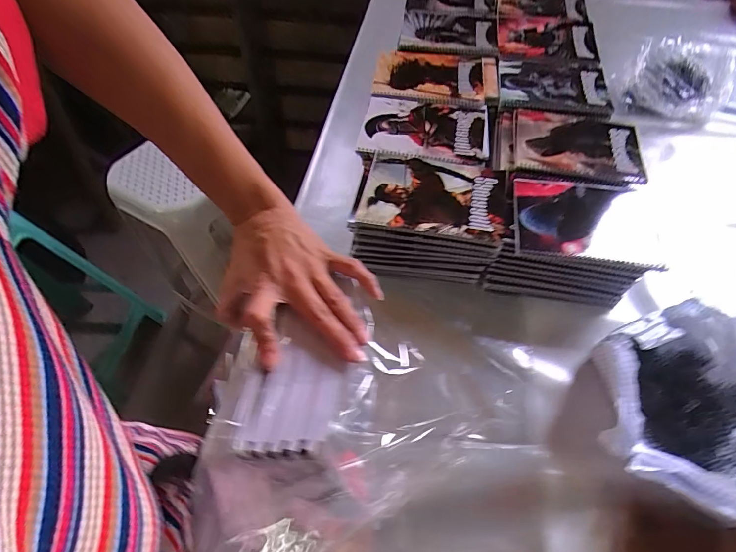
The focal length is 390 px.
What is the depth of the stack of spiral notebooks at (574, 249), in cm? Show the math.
Endpoints: (502, 246), (666, 270)
Real size ≈ 24.6 cm
Size in the image = √((666 − 502)² + (270 − 246)²) = 166 px
Distance = focal length × real size ÷ size in the image = 390 × 24.6 ÷ 166 = 57.8 cm
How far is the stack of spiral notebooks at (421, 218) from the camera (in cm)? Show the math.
Endpoints: (352, 218), (511, 218)
Real size ≈ 24.4 cm
Size in the image = 511 − 352 = 159 px
Distance = focal length × real size ÷ size in the image = 390 × 24.4 ÷ 159 = 59.8 cm
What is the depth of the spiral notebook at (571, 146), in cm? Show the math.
Endpoints: (513, 140), (643, 160)
Real size ≈ 22.0 cm
Size in the image = √((643 − 513)² + (160 − 140)²) = 132 px
Distance = focal length × real size ÷ size in the image = 390 × 22.0 ÷ 132 = 65.0 cm
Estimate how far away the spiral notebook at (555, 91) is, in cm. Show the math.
Endpoints: (498, 82), (608, 92)
Real size ≈ 21.0 cm
Size in the image = √((608 − 498)² + (92 − 82)²) = 110 px
Distance = focal length × real size ÷ size in the image = 390 × 21.0 ÷ 110 = 74.5 cm
